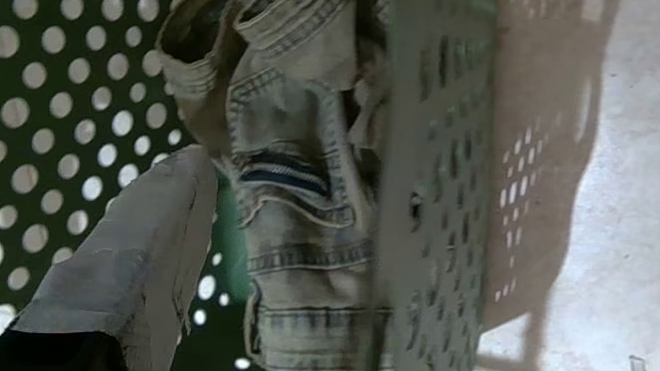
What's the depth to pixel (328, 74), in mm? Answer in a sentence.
Looking through the camera, pixel (328, 74) is about 391 millimeters away.
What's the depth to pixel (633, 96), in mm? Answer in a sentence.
Looking through the camera, pixel (633, 96) is about 399 millimeters away.
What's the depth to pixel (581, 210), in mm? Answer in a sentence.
Looking through the camera, pixel (581, 210) is about 434 millimeters away.
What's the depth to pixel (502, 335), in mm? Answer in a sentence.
Looking through the camera, pixel (502, 335) is about 487 millimeters away.
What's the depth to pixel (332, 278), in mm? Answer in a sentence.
Looking through the camera, pixel (332, 278) is about 427 millimeters away.
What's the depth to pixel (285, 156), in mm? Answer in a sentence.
Looking through the camera, pixel (285, 156) is about 424 millimeters away.
